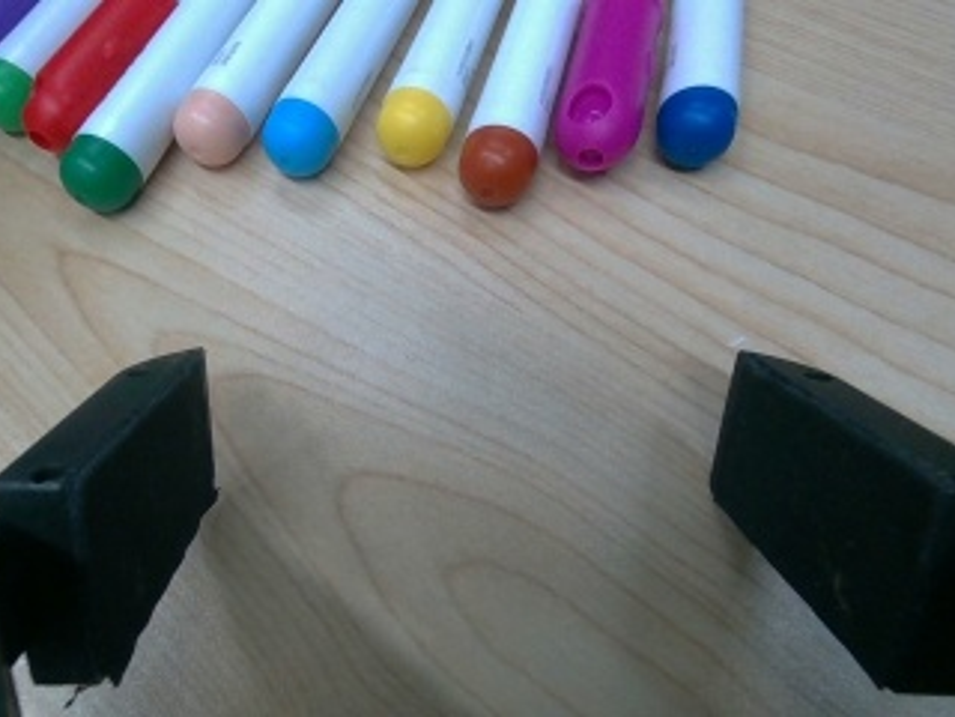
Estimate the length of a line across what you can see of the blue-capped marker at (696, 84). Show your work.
Physical size ≈ 1.4 cm
Edge pixels: (665, 83), (739, 86)
Size in the image = sqrt((739 - 665)^2 + (86 - 83)^2) = 74 px
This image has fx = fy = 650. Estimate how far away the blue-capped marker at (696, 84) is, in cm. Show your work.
Depth = focal length * physical size / size in the image = 650 * 1.4 / 74 = 12.3 cm
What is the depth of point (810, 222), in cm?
12.6
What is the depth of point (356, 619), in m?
0.096
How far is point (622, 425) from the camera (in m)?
0.108
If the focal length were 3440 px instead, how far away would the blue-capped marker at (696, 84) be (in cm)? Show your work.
Depth = focal length * physical size / size in the image = 3440 * 1.4 / 74 = 65.1 cm
